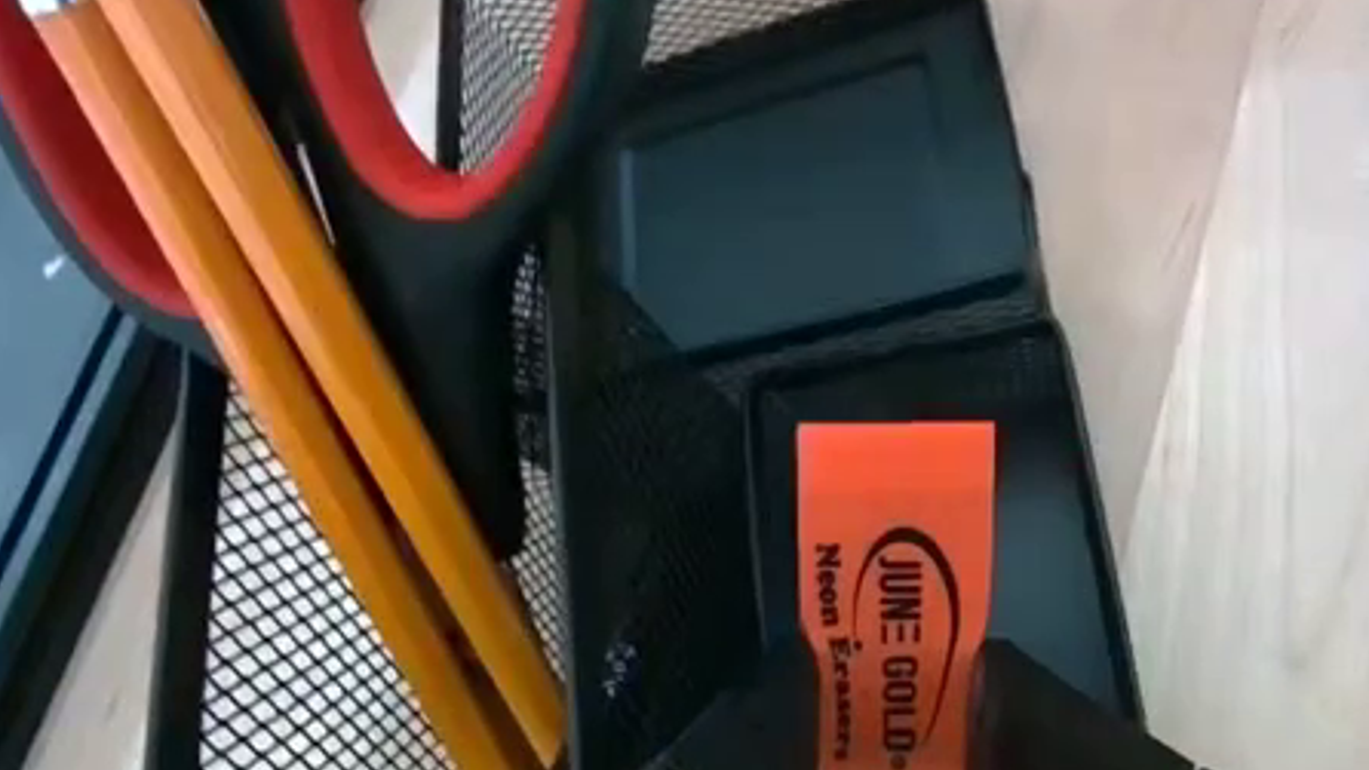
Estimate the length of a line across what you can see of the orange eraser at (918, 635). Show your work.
Real size ≈ 1.8 cm
Endpoints: (808, 635), (980, 635)
Size in pixels = 980 - 808 = 172 px
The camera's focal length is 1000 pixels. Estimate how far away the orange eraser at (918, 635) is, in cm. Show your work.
Depth = focal length × real size / size in pixels = 1000 × 1.8 / 172 = 10.5 cm
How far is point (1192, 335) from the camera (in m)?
0.188
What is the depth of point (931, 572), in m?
0.102
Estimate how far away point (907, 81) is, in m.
0.216
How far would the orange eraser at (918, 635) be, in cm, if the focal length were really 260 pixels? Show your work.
Depth = focal length × real size / size in pixels = 260 × 1.8 / 172 = 2.7 cm
